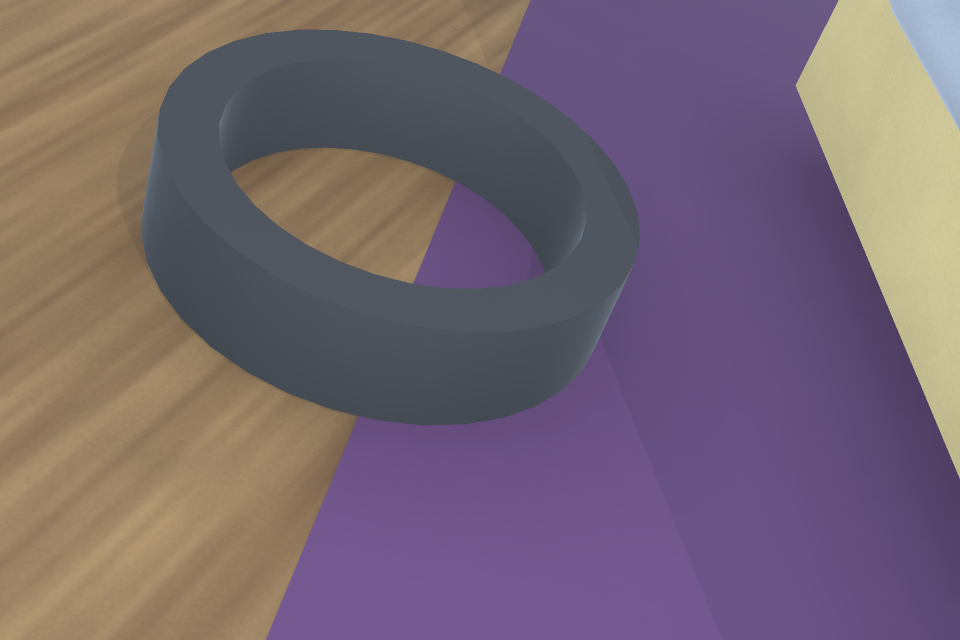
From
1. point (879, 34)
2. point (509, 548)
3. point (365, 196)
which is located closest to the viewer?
point (509, 548)

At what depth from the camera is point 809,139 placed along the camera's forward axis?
1.272ft

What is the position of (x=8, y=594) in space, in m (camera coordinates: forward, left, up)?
(0.204, 0.070, -0.041)

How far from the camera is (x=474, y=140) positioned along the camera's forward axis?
312 mm

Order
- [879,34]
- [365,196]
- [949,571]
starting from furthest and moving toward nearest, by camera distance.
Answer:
1. [879,34]
2. [365,196]
3. [949,571]

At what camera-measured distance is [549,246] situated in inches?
11.87

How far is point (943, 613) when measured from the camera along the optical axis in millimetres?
258

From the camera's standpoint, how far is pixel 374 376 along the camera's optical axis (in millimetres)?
246

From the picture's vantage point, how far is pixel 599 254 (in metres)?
0.271

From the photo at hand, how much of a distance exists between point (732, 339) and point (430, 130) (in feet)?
0.273

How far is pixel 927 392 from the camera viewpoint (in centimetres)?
27.9

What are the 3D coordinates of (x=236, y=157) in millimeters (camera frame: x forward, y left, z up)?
(296, 53, 35)

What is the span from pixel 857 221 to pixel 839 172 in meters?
0.019

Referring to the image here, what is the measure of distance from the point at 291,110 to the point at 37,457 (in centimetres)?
10.7

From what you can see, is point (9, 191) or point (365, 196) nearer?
point (9, 191)

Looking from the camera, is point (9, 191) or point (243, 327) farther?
point (9, 191)

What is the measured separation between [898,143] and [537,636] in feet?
0.498

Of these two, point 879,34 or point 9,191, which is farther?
point 879,34

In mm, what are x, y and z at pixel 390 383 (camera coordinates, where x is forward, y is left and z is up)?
(247, 16, -11)

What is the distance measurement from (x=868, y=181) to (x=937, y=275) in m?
0.044

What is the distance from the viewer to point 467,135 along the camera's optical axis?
31.2 centimetres

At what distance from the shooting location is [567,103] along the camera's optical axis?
1.190 ft

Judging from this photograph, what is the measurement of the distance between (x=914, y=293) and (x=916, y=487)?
0.041 m
